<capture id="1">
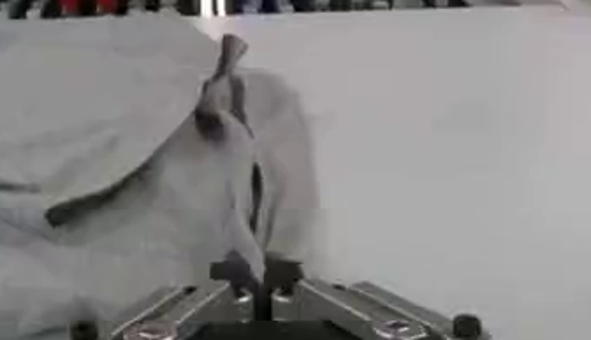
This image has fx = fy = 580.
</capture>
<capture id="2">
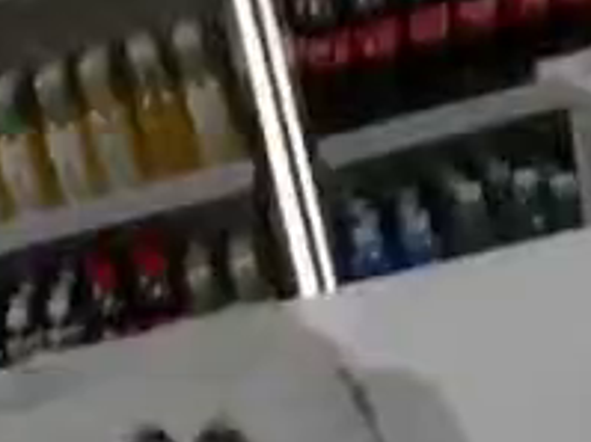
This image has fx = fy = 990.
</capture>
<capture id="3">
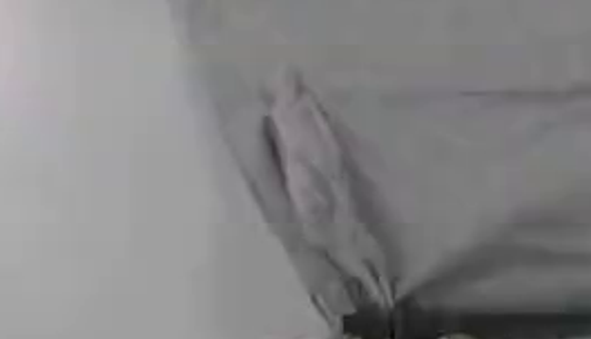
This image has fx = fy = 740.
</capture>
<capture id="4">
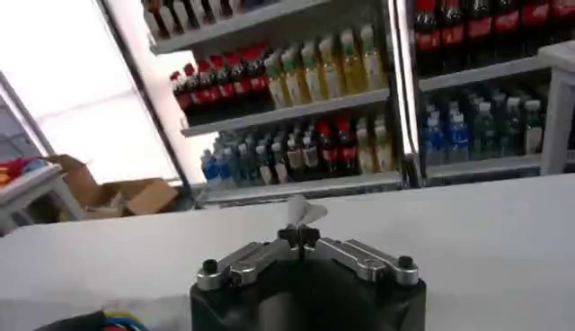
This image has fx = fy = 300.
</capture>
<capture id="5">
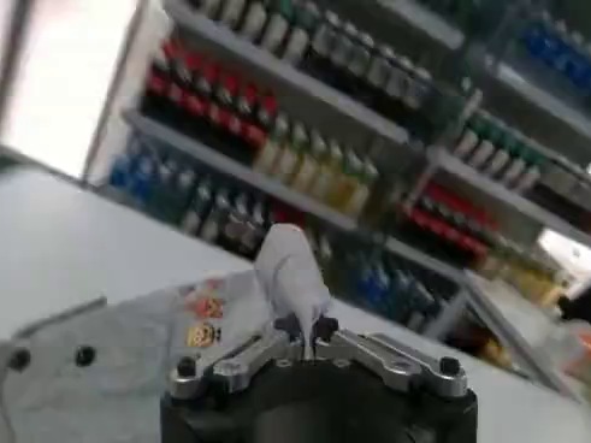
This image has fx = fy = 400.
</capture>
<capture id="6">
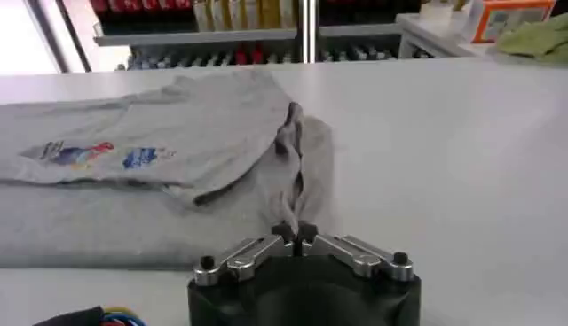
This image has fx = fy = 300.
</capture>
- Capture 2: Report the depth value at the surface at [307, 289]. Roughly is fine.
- 1379 mm
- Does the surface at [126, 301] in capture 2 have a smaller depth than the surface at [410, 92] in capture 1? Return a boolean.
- false
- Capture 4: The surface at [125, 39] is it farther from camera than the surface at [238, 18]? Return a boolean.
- true
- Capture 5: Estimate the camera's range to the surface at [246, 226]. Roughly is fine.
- 1407 mm
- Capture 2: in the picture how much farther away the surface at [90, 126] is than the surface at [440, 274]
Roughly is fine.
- 700 mm
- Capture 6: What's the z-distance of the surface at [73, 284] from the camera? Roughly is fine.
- 209 mm
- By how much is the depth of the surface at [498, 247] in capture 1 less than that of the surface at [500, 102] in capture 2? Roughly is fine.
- 1176 mm
